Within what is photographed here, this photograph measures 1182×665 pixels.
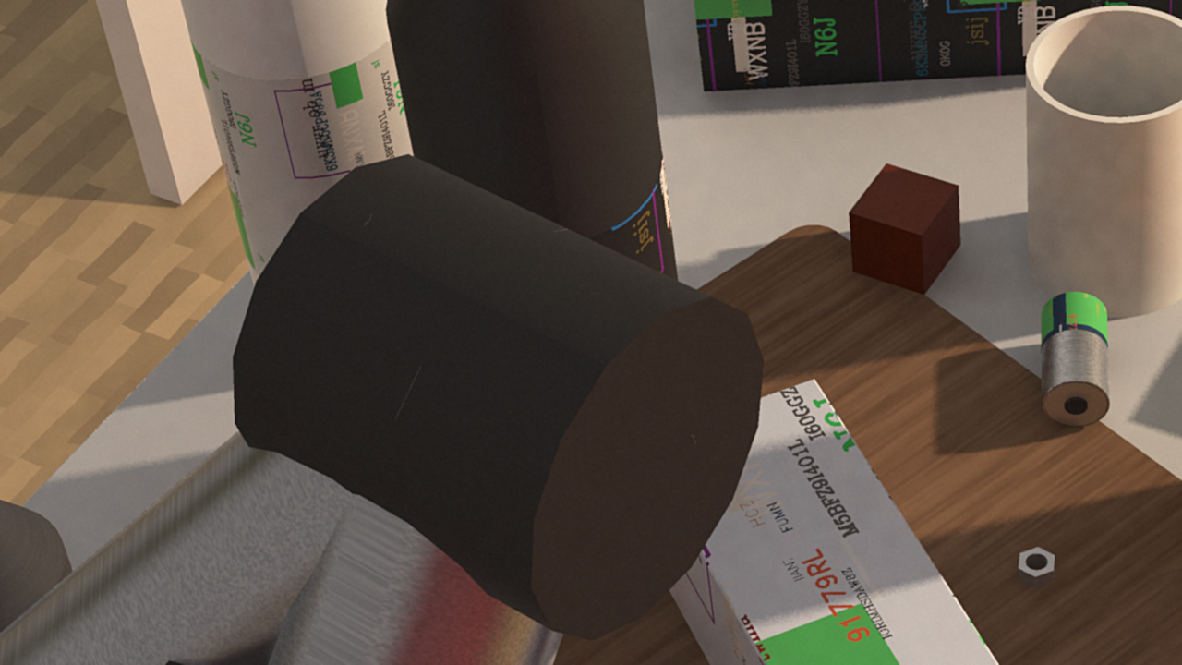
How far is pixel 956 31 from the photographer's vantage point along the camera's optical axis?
131.6cm

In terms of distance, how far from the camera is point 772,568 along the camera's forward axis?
104.9 cm

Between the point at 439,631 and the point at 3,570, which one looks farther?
the point at 3,570

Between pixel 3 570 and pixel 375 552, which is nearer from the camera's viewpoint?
pixel 375 552

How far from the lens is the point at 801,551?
1.05 m

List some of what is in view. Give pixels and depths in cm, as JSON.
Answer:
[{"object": "block", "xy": [905, 228], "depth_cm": 121.8}]

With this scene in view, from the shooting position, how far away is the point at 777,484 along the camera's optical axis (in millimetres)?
1077

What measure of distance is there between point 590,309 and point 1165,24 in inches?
19.05

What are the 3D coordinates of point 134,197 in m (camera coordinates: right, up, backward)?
(-0.356, 0.105, -2.347)

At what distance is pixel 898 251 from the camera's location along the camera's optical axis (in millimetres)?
1228

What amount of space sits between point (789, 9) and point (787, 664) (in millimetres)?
389

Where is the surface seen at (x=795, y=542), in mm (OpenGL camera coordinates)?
(72, -74, -1056)

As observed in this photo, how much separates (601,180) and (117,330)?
4.111 feet

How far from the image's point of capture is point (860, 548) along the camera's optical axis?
1051 mm

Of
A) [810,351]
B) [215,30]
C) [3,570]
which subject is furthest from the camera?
[810,351]

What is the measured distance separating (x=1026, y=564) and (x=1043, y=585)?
10 millimetres

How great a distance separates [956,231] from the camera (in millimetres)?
1246

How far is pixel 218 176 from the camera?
7.722 ft
